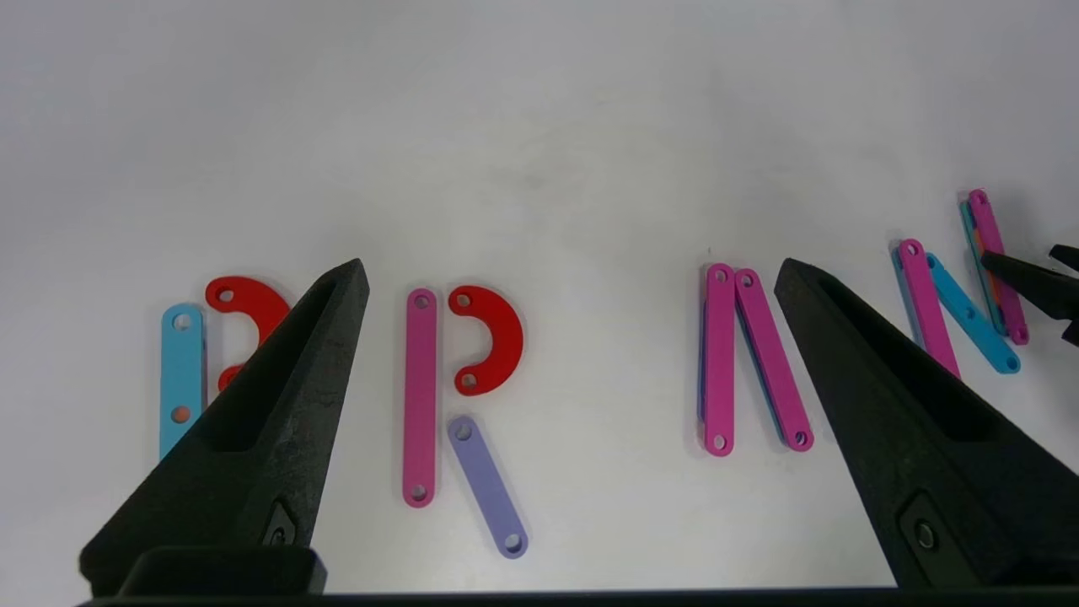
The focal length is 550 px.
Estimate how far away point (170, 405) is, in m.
0.289
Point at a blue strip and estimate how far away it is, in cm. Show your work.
Pixel: (957, 302)
Opposite edges: (930, 271), (1014, 372)
Size in pixels = √((1014 − 930)² + (372 − 271)²) = 131 px
True size ≈ 10.3 cm
Depth = focal length × true size / size in pixels = 550 × 10.3 / 131 = 43.2 cm
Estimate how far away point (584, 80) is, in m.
0.406
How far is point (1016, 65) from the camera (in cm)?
50.8
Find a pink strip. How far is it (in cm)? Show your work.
Pixel: (421, 317)
Opposite edges: (418, 507), (423, 288)
Size in pixels = √((423 − 418)² + (507 − 288)²) = 219 px
True size ≈ 12.9 cm
Depth = focal length × true size / size in pixels = 550 × 12.9 / 219 = 32.4 cm
